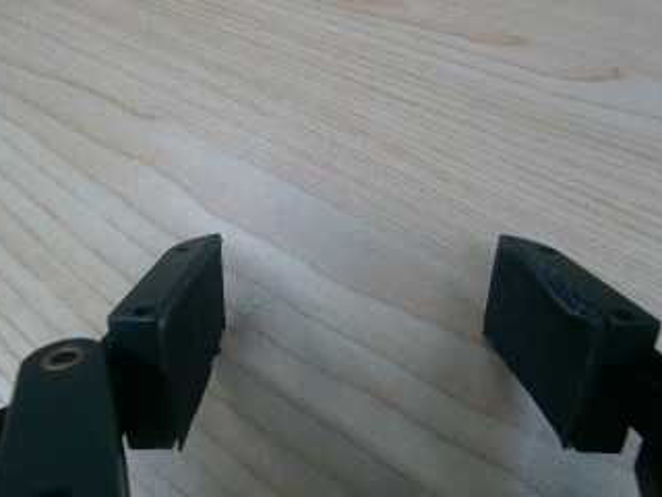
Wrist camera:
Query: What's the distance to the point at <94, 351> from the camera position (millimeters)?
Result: 62
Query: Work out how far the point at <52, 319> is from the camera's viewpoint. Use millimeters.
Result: 109
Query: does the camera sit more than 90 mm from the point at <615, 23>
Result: yes
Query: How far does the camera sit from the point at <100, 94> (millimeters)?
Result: 148
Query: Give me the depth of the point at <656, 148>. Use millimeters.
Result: 135
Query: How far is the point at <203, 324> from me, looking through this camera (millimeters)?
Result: 80
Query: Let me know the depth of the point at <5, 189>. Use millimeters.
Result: 128
